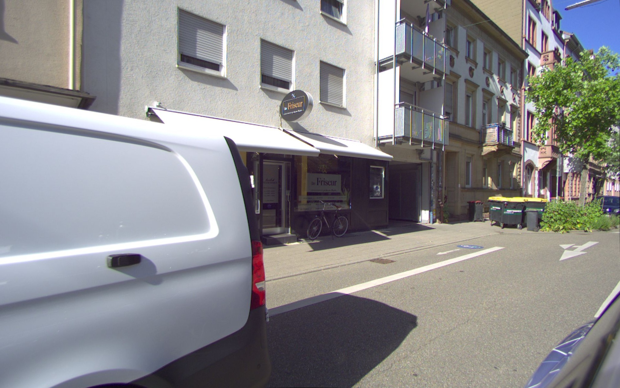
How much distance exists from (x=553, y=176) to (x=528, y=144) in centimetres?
710

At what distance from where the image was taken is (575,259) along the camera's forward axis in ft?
24.2

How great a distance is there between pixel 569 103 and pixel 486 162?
522 cm

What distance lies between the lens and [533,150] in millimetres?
24391

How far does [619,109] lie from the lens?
1425cm

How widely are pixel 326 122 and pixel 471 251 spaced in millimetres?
5640

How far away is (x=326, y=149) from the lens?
8.42 m

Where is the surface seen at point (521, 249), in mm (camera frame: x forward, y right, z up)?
(8862, 5973, -1560)

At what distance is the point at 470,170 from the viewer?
1818cm

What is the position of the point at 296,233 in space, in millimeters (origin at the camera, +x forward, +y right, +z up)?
(9683, -271, -1254)

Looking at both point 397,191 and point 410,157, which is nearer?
point 410,157

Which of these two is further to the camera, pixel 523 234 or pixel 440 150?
pixel 440 150

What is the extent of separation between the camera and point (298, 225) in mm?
9739

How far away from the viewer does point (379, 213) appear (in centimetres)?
1235

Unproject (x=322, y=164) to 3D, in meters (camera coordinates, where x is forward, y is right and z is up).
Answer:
(12.69, 0.64, 0.98)

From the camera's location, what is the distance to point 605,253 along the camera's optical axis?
26.3ft

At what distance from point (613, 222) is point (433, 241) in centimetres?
994

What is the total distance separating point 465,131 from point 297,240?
40.3 ft

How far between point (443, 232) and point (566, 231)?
5.99 meters

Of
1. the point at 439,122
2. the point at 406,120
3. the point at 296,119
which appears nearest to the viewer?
the point at 296,119

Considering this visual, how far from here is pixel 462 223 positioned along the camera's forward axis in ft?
48.3

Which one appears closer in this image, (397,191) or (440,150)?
(440,150)

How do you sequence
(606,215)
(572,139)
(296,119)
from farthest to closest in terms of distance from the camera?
1. (572,139)
2. (606,215)
3. (296,119)
